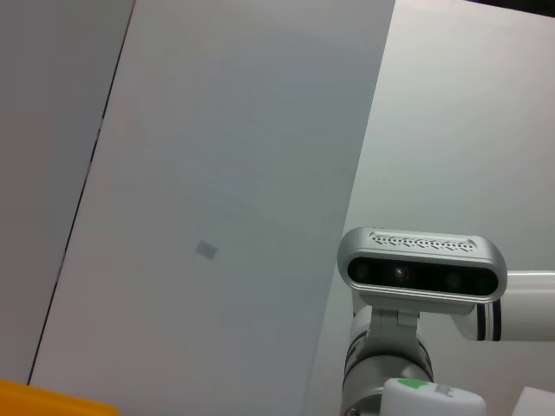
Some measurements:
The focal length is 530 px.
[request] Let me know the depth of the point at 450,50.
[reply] About 232.6 centimeters
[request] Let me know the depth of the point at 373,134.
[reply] About 226.0 centimeters
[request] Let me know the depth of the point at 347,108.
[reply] About 83.8 centimeters
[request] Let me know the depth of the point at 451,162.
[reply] About 226.1 centimeters
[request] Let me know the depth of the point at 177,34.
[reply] About 81.9 centimeters
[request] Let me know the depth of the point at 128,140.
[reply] About 80.0 centimeters
